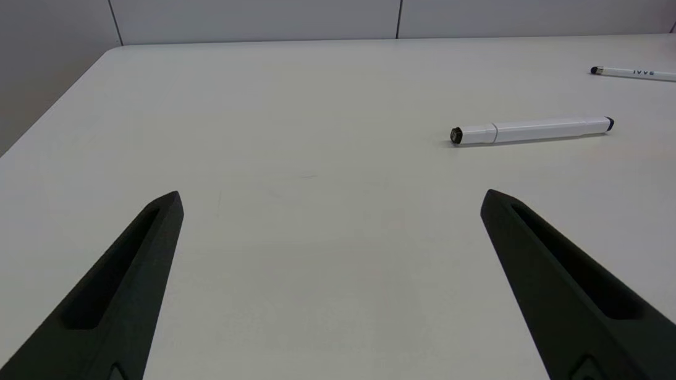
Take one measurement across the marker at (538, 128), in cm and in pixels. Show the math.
Physical size ≈ 15.4 cm
Edge pixels: (450, 136), (613, 123)
Size in pixels = √((613 − 450)² + (136 − 123)²) = 164 px
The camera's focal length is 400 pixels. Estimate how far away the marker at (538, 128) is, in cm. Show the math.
Depth = focal length × physical size / size in pixels = 400 × 15.4 / 164 = 37.6 cm
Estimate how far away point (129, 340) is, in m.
0.079
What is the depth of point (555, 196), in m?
0.303
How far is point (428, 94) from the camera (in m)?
0.442
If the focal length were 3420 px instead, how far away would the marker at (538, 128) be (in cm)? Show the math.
Depth = focal length × physical size / size in pixels = 3420 × 15.4 / 164 = 321.1 cm
